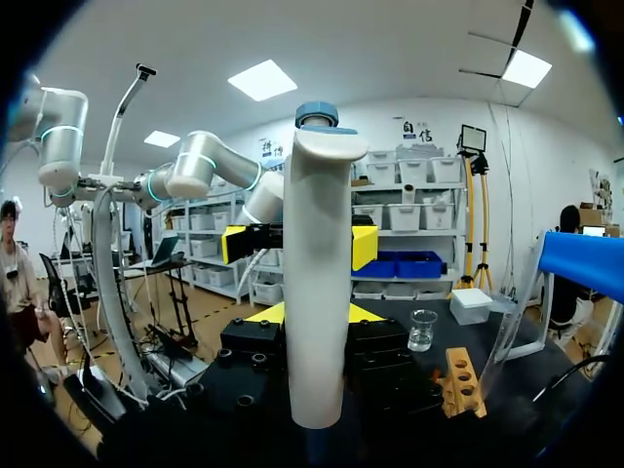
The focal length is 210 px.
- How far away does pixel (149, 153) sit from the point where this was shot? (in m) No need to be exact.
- 3.24m
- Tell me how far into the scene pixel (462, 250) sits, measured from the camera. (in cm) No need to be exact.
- 184cm
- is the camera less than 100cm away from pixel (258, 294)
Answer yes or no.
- No
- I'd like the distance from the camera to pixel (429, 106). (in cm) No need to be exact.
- 198cm
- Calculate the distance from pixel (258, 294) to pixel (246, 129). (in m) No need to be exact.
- 2.61m
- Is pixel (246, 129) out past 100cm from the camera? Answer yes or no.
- Yes
